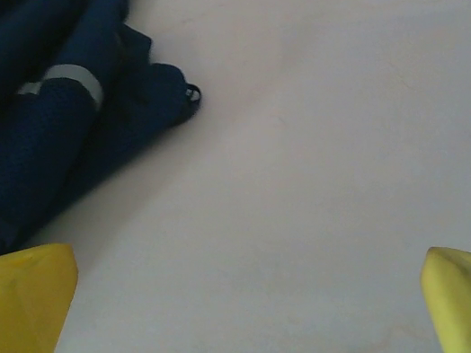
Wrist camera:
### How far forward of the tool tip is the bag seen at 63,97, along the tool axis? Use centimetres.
9.9 cm

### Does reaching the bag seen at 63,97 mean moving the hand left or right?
left

